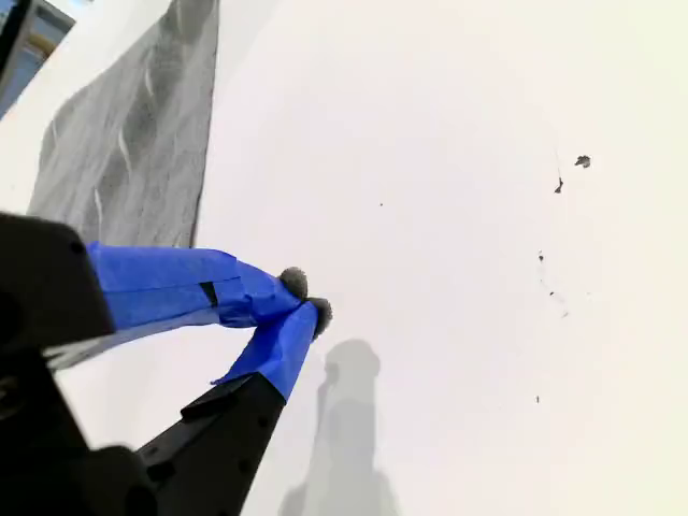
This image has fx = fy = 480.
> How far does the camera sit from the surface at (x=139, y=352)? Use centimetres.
About 25.4 cm.
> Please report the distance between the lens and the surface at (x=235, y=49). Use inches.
About 12.1 in.
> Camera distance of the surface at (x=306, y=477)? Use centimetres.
About 15.9 cm.
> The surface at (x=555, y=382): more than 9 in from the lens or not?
No.
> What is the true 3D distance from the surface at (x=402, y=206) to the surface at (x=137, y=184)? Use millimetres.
About 227 mm.
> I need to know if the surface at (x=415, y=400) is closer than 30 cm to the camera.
Yes.
